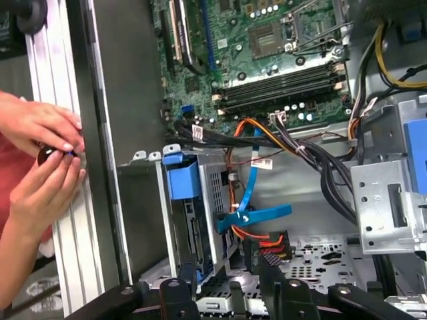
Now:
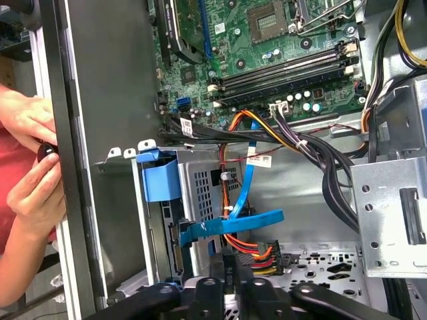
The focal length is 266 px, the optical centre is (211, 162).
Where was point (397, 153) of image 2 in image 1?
[381, 156]
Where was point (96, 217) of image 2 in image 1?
[122, 214]
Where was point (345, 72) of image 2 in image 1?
[335, 87]
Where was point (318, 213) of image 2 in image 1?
[310, 209]
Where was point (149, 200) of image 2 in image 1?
[173, 198]
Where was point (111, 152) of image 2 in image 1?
[136, 155]
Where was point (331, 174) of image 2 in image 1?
[328, 174]
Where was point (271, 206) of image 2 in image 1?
[268, 204]
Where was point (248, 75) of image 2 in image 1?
[249, 87]
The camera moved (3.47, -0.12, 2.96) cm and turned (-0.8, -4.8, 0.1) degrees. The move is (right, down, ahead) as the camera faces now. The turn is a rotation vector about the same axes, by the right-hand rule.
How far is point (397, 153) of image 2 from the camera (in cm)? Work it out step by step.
Match in image 1: (381, 156)
Lens distortion: small
Without the rotation = (381, 156) rotated by (0.8, 4.8, -0.1) degrees = (414, 151)
Disparity in x = 414 - 397 = 17 px
Pixels from centre = 414 - 211 = 203 px
Depth = (focal length × move right - pixels from centre × move ahead) / disparity = (266 × 3.47 - 203 × 2.96) / 17 = (923.02 - 600.88) / 17 = 322.14 / 17 = 18.9 cm
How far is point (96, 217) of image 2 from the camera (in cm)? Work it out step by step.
Match in image 1: (122, 214)
Lens distortion: small
Without the rotation = (122, 214) rotated by (0.8, 4.8, -0.1) degrees = (146, 209)
Disparity in x = 146 - 96 = 50 px
Pixels from centre = 146 - 211 = -65 px
Depth = (focal length × move right - pixels from centre × move ahead) / disparity = (266 × 3.47 - (-65) × 2.96) / 50 = (923.02 - (-192.4)) / 50 = 1115.42 / 50 = 22.3 cm
